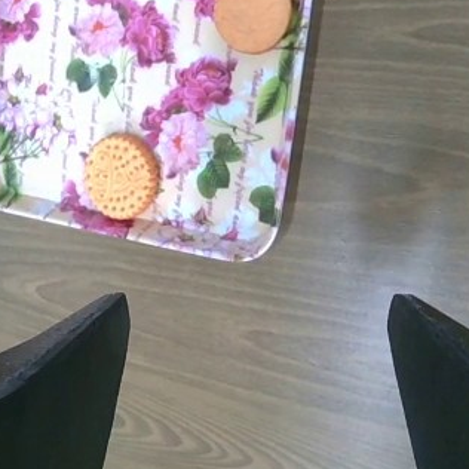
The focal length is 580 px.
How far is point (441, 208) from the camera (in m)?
0.282
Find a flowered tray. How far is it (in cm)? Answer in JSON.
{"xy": [97, 42], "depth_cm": 33.7}
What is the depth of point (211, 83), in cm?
31.3
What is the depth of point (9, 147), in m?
0.374
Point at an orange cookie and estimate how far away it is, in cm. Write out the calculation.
Location: (123, 175)
Endpoints: (122, 134), (122, 218)
Apparent size = 218 - 134 = 84 px
Physical size ≈ 4.8 cm
Depth = focal length * physical size / apparent size = 580 * 4.8 / 84 = 33.1 cm
